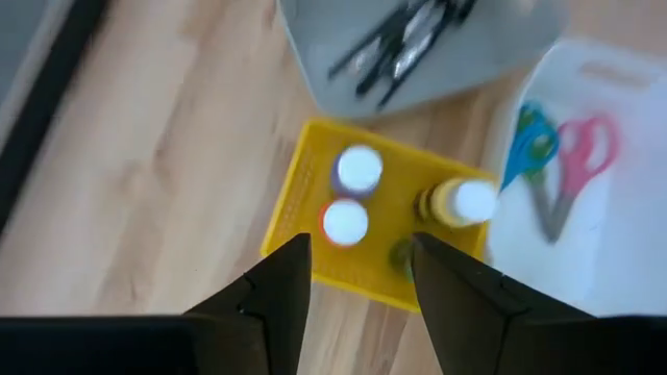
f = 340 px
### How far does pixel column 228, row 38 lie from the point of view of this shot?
316 millimeters.

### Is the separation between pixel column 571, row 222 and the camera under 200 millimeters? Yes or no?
No.

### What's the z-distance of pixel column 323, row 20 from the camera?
318 millimeters.

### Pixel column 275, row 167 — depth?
306 millimeters.

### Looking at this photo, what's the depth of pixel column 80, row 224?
294 millimeters.

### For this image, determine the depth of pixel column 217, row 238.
298 millimeters.

